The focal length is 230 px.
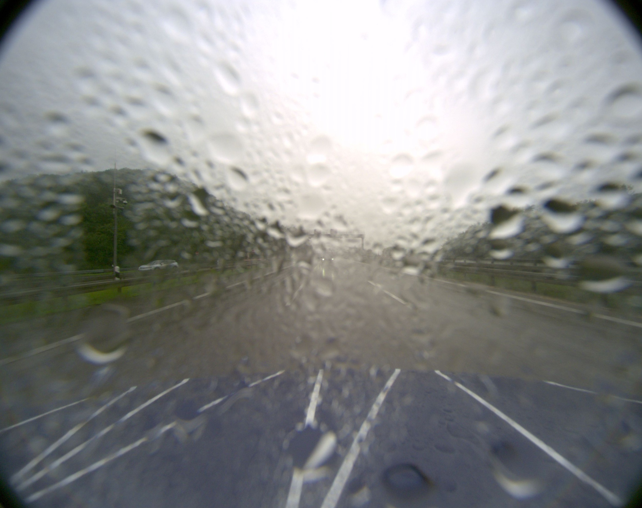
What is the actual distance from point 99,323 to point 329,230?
4809 centimetres

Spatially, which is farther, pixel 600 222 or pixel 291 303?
pixel 600 222

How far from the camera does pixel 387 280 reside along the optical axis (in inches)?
519

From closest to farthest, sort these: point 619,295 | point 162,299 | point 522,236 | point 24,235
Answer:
point 619,295
point 162,299
point 522,236
point 24,235

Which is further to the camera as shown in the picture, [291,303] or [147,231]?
[147,231]

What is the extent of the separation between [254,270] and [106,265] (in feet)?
188

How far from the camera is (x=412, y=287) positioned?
10454mm

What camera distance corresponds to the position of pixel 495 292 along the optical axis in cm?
906

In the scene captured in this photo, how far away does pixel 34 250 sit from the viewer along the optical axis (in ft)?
147

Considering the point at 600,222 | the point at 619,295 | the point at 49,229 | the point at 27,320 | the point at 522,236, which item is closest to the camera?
the point at 619,295

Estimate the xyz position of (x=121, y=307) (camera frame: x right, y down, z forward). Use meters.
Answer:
(-7.14, 1.80, 8.02)

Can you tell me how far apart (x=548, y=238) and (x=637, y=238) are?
1000 cm

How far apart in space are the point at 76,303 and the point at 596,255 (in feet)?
198

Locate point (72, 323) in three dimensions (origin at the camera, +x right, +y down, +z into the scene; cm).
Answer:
(-674, 181, 609)

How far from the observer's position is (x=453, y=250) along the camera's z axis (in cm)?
6565

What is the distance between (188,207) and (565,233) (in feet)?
321

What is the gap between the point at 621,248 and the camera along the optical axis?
33275 millimetres

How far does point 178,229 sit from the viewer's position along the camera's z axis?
7824 cm

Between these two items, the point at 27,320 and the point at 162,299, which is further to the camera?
the point at 162,299

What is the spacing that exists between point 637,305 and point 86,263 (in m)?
79.3

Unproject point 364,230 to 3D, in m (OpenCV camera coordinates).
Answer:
(9.74, -6.06, 51.83)

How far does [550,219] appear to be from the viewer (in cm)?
4153

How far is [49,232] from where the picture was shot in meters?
61.7
